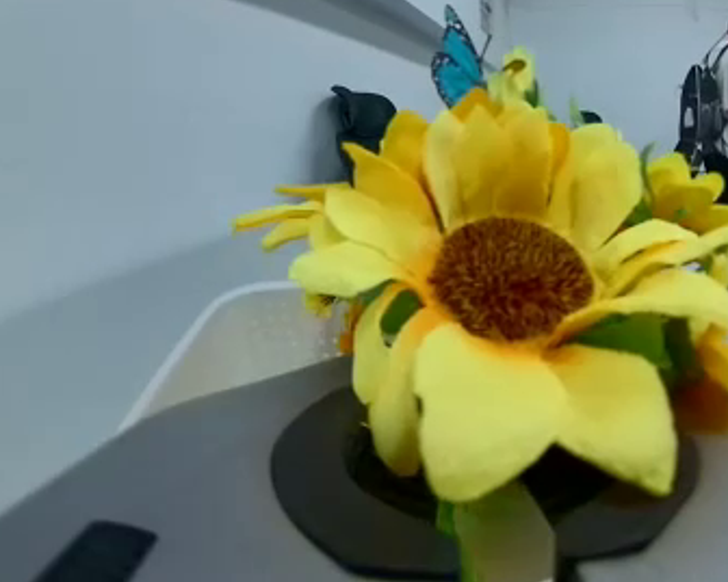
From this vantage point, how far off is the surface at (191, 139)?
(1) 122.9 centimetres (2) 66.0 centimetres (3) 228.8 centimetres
2
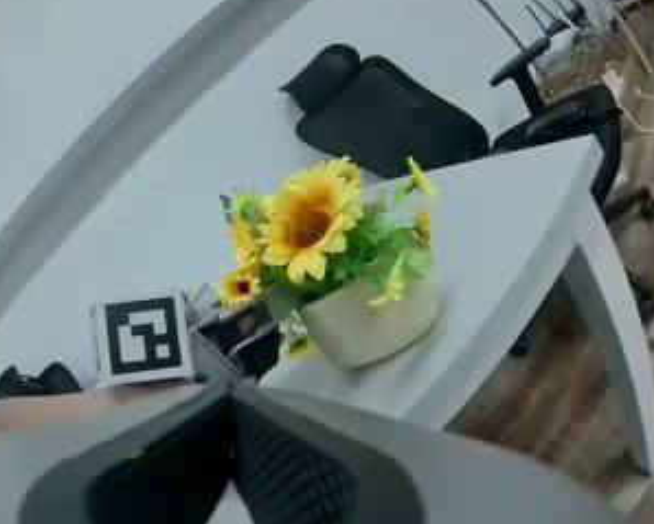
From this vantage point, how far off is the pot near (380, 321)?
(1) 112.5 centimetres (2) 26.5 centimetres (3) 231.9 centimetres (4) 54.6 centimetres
2
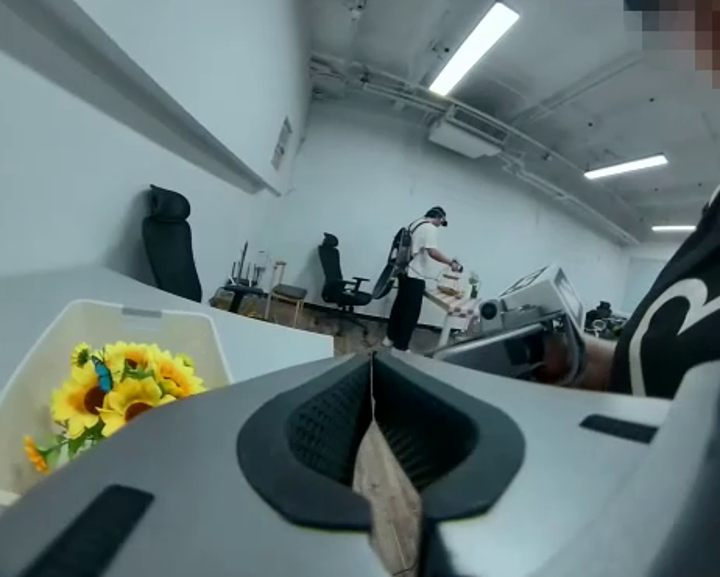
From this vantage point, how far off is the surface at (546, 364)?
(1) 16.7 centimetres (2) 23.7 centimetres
1
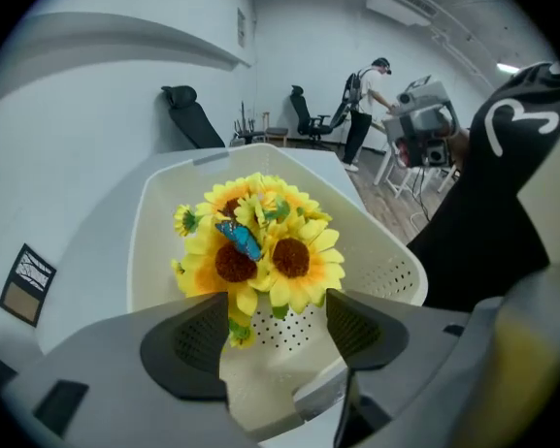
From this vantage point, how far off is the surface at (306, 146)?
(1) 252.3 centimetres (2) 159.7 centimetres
1
